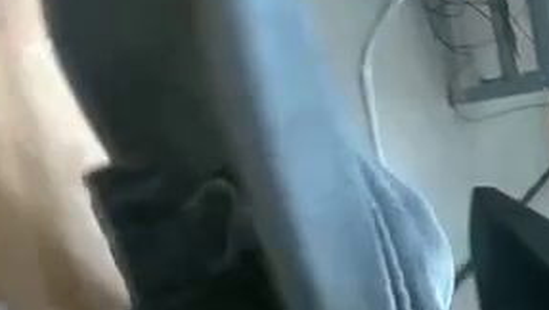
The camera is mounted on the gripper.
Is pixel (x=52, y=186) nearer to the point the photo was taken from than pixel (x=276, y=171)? no
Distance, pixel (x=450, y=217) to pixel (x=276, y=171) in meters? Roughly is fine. Around 2.8 m.
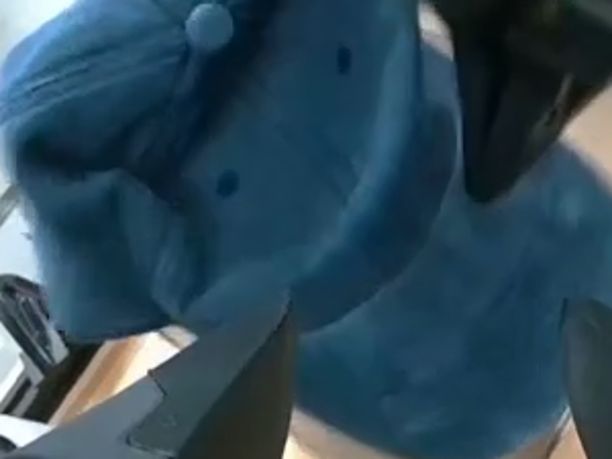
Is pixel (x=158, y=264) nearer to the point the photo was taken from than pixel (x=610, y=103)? yes
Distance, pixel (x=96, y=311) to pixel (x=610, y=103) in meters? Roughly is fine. Around 0.3 m.
